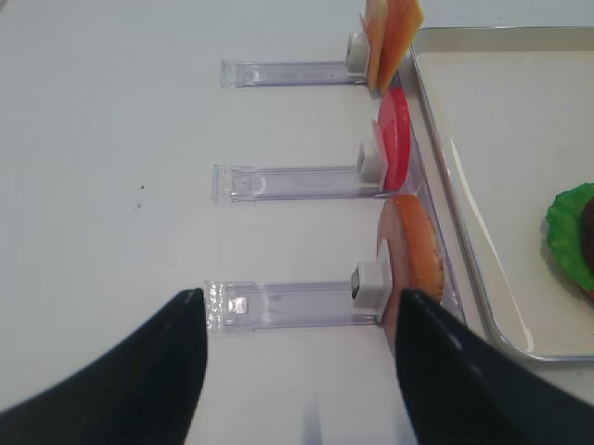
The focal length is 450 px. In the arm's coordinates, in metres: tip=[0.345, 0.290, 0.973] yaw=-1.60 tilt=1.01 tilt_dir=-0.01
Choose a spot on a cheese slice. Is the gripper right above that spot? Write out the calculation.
Cheese slice: pixel (401, 23)
Where the gripper would land: (306, 440)
Error right in the picture: about 0.093 m
Error up in the picture: about 0.326 m
Picture right, in the arm's axes = (cos(yaw), sin(yaw)) = (cos(-1.60), sin(-1.60)) = (-0.029, -1.000)
Picture up, in the arm's axes = (-sin(yaw), cos(yaw)) = (1.000, -0.029)
Move = error right * picture right + error up * picture up = 0.093 * (-0.029, -1.000) + 0.326 * (1.000, -0.029) = (0.323, -0.102) m
Goal = tip + move = (0.345, 0.290) + (0.323, -0.102) = (0.668, 0.188) m
Length of the move = sqrt(0.323^2 + (-0.102)^2) = 0.339 m
Lined up (within 0.02 m)? 0.339 >= 0.02, so no
